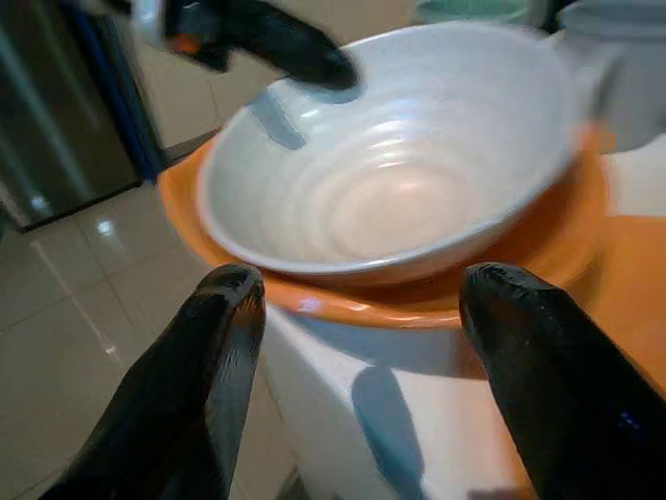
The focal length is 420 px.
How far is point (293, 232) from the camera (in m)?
0.21
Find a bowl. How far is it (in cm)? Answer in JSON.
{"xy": [378, 184], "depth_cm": 22.9}
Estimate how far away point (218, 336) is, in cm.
7.0
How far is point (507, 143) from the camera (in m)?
0.20
